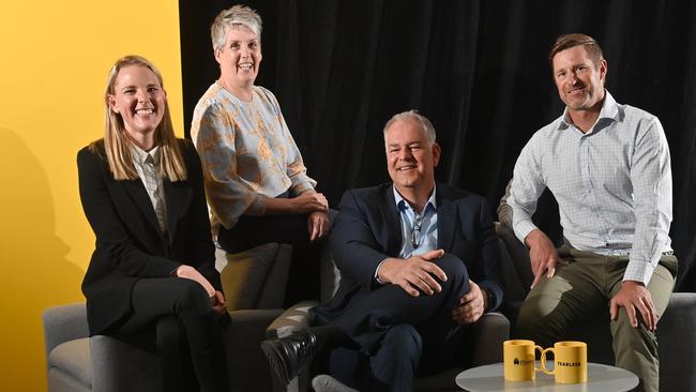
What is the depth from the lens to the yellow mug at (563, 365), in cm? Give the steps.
Opposite edges: (540, 363), (587, 363)
Real span across the view ≈ 13.5 cm
Span in the image = 587 - 540 = 47 px
Focal length ≈ 1060 px
Distance = focal length * real span / span in the image = 1060 * 13.5 / 47 = 304.5 cm
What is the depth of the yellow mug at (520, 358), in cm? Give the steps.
Opposite edges: (522, 339), (522, 382)
Real span across the view ≈ 12.3 cm
Span in the image = 382 - 339 = 43 px
Distance = focal length * real span / span in the image = 1060 * 12.3 / 43 = 303.2 cm
